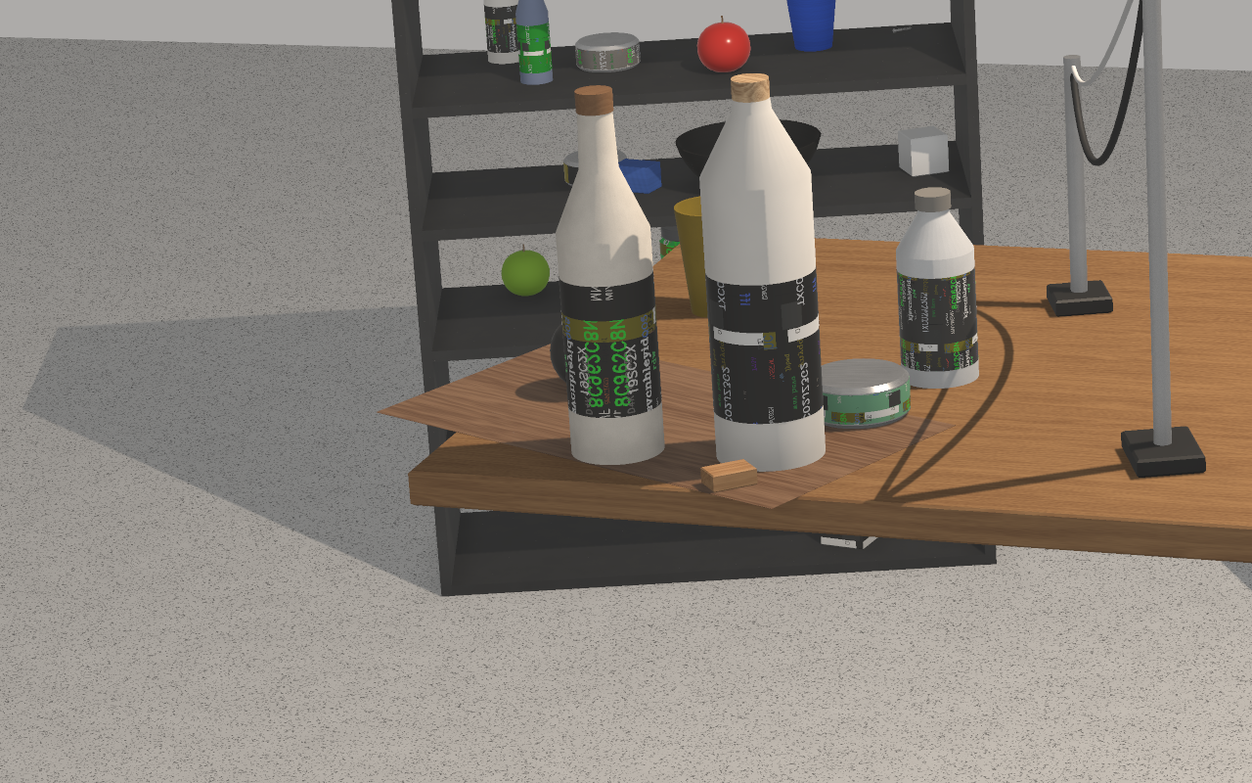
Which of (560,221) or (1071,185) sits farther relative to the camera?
(1071,185)

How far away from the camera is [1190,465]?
10.658ft

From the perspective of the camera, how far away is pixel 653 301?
10.977 ft

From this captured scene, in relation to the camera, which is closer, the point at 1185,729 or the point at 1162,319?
the point at 1162,319

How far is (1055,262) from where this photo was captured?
3807 mm

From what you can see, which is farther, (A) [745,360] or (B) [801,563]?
(B) [801,563]

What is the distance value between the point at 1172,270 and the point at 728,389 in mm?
618

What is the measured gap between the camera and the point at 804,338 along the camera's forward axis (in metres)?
3.299

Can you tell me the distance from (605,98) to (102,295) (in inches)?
150.96

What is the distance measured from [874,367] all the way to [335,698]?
1.961 meters

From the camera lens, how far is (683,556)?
5630 millimetres

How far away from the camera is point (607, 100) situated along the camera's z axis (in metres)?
3.292

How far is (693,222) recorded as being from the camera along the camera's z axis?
12.079 feet

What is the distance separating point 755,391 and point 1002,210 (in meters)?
3.904

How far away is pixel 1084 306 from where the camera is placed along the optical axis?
11.974ft

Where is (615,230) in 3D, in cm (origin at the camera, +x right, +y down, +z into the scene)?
(-0.8, -12.7, 330.2)

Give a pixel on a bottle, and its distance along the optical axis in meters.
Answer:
[607, 301], 3.315 meters

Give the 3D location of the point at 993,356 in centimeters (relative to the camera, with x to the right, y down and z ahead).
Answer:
(31.3, -3.0, 356.0)
